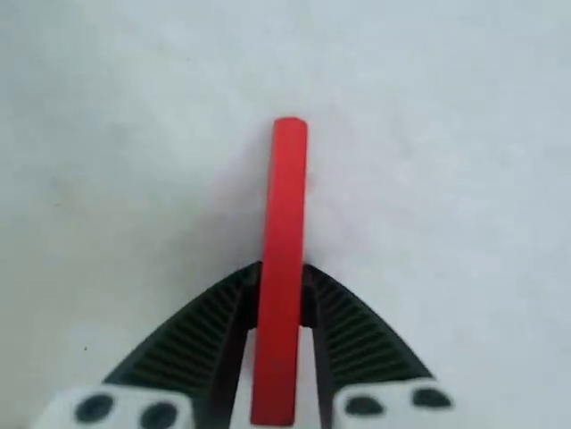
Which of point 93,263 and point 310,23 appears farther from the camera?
point 93,263

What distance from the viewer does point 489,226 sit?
0.10 m

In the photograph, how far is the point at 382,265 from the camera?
11.2cm

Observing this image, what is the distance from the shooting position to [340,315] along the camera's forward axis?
0.323 feet

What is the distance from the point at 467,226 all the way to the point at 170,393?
0.262ft

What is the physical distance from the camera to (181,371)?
84 millimetres

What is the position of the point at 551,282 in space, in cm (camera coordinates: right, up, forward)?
(7.1, -1.9, 11.2)

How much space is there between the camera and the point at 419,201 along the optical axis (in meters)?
0.10

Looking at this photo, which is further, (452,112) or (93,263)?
(93,263)

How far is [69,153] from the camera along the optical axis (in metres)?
0.10

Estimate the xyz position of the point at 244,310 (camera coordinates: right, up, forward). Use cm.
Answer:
(-1.3, -2.6, 10.8)

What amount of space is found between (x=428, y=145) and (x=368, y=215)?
0.02m

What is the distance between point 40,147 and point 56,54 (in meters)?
0.02

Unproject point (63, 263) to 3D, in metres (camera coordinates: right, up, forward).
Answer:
(-0.066, -0.014, 0.115)

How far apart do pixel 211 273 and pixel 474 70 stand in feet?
0.27

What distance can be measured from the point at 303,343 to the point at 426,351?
38 millimetres

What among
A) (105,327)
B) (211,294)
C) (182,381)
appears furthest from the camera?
(105,327)

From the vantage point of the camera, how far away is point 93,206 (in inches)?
4.17

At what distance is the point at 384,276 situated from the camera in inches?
4.46

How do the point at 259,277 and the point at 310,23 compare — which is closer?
the point at 310,23

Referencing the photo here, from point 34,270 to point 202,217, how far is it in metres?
0.05

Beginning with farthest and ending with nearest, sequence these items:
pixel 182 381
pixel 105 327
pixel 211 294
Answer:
pixel 105 327
pixel 211 294
pixel 182 381

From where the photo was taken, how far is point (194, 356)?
0.289 ft
